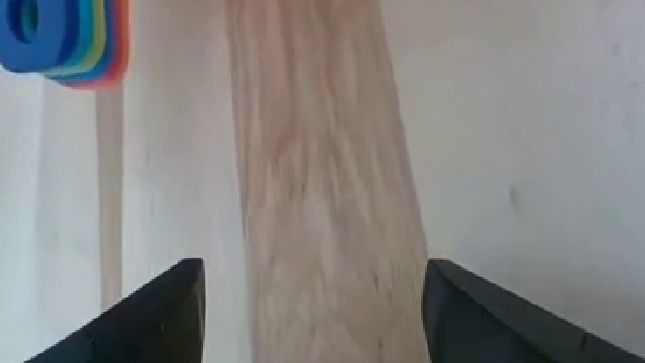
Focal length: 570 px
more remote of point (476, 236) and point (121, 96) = Point (121, 96).
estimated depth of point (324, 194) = 14 cm.
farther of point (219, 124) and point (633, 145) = Point (219, 124).
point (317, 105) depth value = 14 cm.
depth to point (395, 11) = 14 cm.
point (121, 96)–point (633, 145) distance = 15 cm.
